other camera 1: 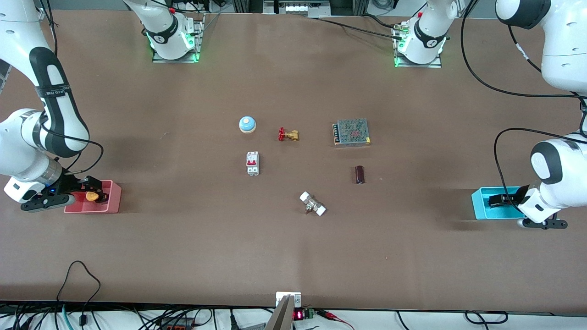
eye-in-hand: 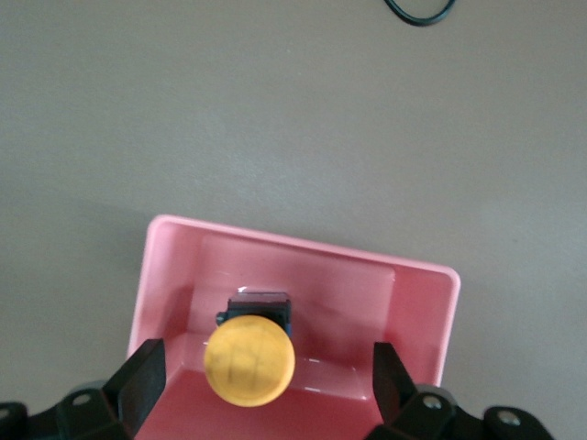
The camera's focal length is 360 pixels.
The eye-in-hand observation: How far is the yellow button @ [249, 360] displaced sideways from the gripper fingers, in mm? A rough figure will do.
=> Left by 9 millimetres.
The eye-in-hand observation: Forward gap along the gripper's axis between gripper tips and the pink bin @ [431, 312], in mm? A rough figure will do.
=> 15 millimetres.
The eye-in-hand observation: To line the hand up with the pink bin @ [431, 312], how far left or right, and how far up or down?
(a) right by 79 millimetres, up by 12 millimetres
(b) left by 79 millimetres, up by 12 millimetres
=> (a) right by 79 millimetres, up by 12 millimetres
